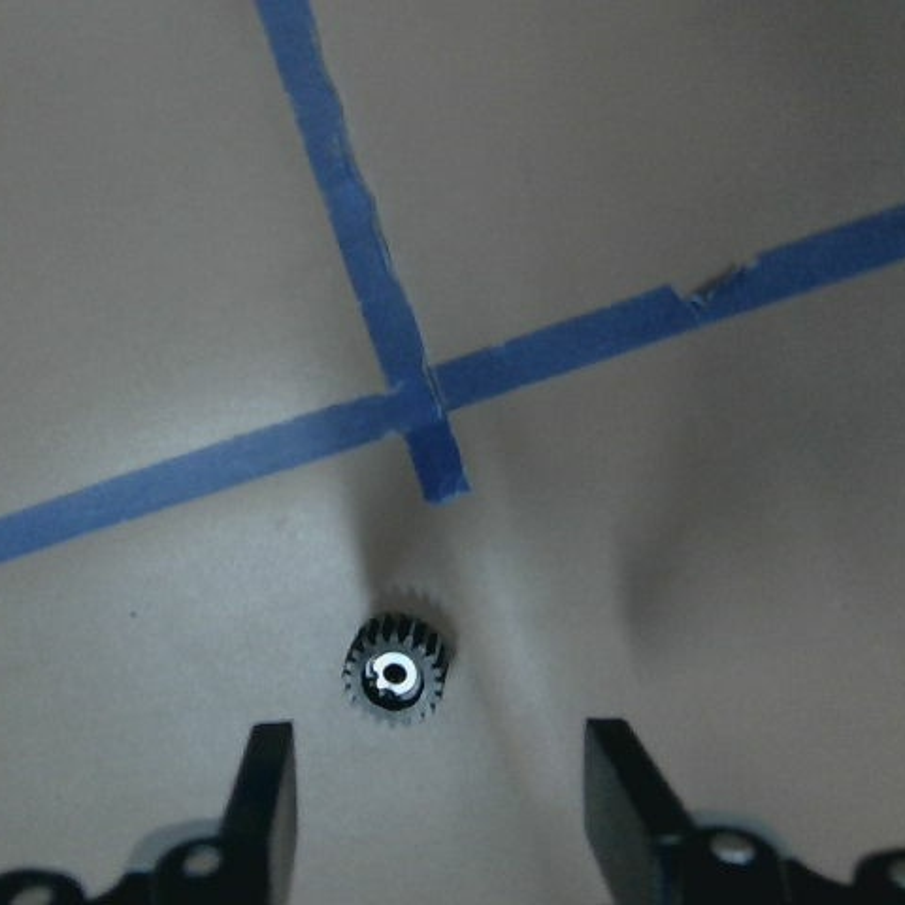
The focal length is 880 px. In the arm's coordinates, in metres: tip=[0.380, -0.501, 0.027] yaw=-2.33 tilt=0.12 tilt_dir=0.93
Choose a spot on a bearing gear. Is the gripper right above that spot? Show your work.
Bearing gear: pixel (396, 664)
Going straight down, the gripper lands at: (446, 702)
Gap right in the picture ≈ -0.011 m
Gap up in the picture ≈ 0.009 m
Picture right, in the arm's axes = (cos(yaw), sin(yaw)) = (cos(-2.33), sin(-2.33)) = (-0.688, -0.725)
Picture up, in the arm's axes = (-sin(yaw), cos(yaw)) = (0.725, -0.688)
Move = gap right * picture right + gap up * picture up = -0.011 * (-0.688, -0.725) + 0.009 * (0.725, -0.688) = (0.014, 0.002) m
New position = tip + move = (0.380, -0.501) + (0.014, 0.002) = (0.394, -0.499) m
Length of the move = sqrt(0.014^2 + 0.002^2) = 0.014 m
Lined up (within 0.02 m)? 0.014 < 0.02, so yes
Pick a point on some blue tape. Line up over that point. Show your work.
Blue tape: pixel (296, 61)
Going straight down, the gripper lands at: (446, 702)
Gap right in the picture ≈ -0.027 m
Gap up in the picture ≈ 0.133 m
Picture right, in the arm's axes = (cos(yaw), sin(yaw)) = (cos(-2.33), sin(-2.33)) = (-0.688, -0.725)
Picture up, in the arm's axes = (-sin(yaw), cos(yaw)) = (0.725, -0.688)
Move = gap right * picture right + gap up * picture up = -0.027 * (-0.688, -0.725) + 0.133 * (0.725, -0.688) = (0.115, -0.072) m
New position = tip + move = (0.380, -0.501) + (0.115, -0.072) = (0.495, -0.573) m
Length of the move = sqrt(0.115^2 + (-0.072)^2) = 0.136 m
Lined up before moving (within 0.02 m)? 0.136 >= 0.02, so no
